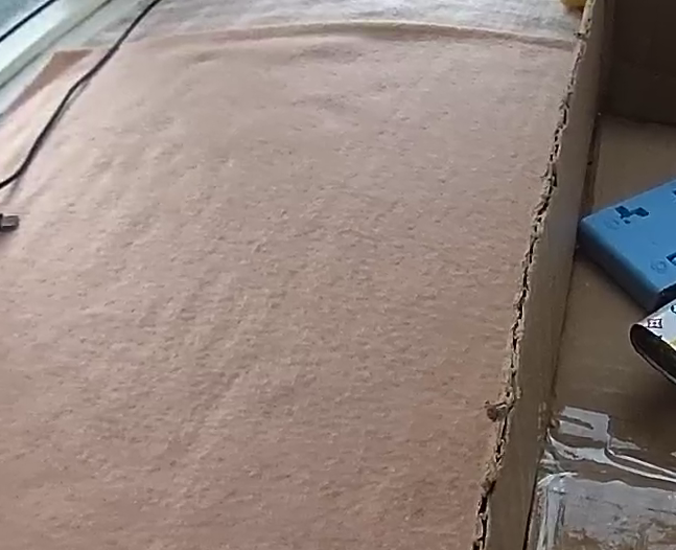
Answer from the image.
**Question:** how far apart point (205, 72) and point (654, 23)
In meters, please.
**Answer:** 0.230 m

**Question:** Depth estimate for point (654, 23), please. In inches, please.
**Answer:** 8.3 in

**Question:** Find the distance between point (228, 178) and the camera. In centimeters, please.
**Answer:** 26.2 cm

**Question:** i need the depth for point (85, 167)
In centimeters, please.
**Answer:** 30.1 cm

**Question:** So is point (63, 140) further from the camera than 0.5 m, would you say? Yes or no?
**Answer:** no

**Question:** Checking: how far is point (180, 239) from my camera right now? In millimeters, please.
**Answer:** 241 mm

